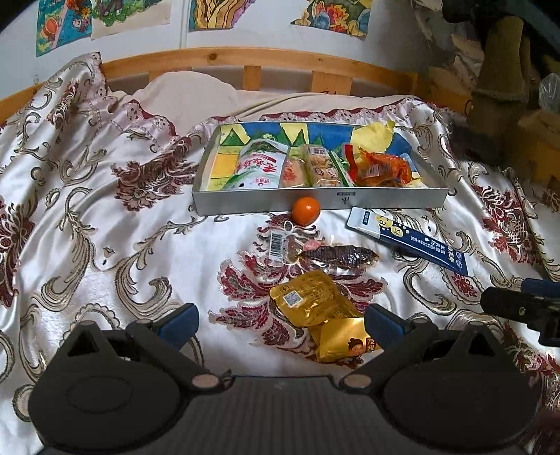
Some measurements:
Prompt: Quick sanity check: the spot at [410, 240] more than 0.7 m out from the camera? Return a boolean.
Response: false

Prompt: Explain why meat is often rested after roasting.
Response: So it keeps its juices

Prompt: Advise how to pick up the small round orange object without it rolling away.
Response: Grip both sides gently

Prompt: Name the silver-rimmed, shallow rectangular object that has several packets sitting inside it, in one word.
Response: Tray

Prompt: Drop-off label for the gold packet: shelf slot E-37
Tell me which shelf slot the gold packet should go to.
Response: Slot E-37

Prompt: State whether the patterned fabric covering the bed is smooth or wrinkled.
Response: Wrinkled

